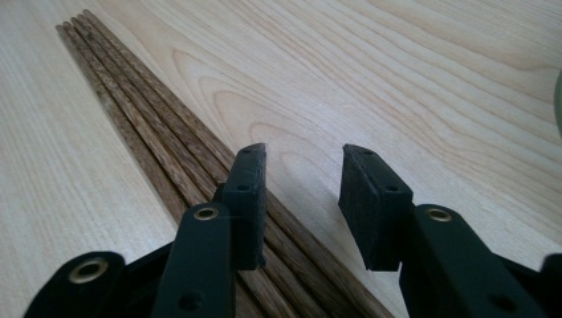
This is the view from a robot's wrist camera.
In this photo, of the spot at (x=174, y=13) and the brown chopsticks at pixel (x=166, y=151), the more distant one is the spot at (x=174, y=13).
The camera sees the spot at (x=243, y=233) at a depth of 7.2 cm.
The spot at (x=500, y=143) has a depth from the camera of 12.1 cm.
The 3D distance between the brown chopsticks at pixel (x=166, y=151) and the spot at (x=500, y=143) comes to 14.5 cm.
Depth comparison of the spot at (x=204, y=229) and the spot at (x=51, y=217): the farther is the spot at (x=51, y=217).
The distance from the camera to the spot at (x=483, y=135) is 12.4 cm.
